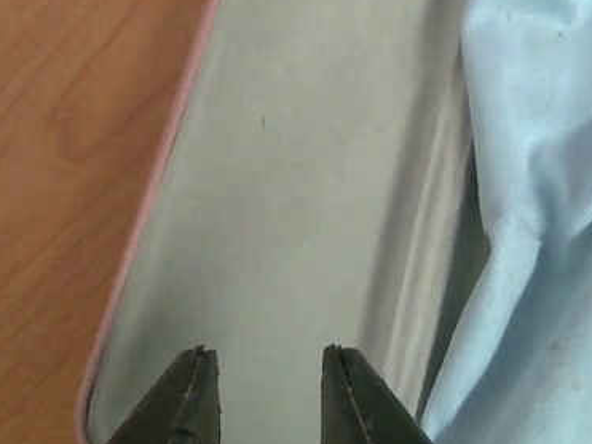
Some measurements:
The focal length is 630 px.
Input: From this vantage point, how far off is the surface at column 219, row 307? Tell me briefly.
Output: Maybe 5.8 inches.
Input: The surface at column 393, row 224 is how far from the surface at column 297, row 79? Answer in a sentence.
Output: It comes to 1.7 inches.
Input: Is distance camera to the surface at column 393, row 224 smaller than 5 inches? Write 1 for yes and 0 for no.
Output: 0
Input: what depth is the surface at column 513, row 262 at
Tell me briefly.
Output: 5.5 inches.
